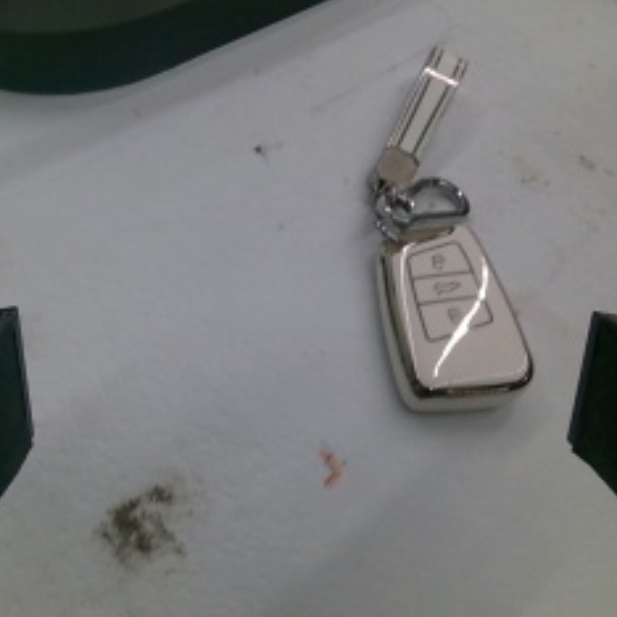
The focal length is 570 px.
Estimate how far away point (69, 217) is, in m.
0.219
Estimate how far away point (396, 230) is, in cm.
20.8
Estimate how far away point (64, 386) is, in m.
0.178
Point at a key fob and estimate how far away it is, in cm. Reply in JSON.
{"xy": [462, 362], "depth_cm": 17.5}
